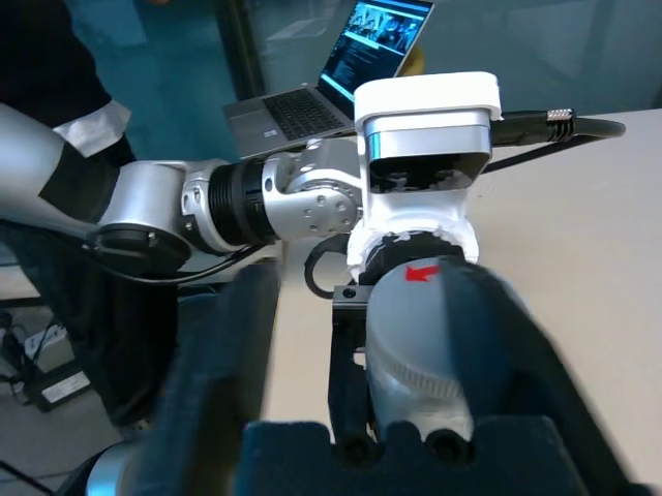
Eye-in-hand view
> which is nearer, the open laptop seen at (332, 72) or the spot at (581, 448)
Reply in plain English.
The spot at (581, 448), I think.
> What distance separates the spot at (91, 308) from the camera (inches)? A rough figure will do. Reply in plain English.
32 inches or so.
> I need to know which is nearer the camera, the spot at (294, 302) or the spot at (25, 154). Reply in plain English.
Going with the spot at (25, 154).
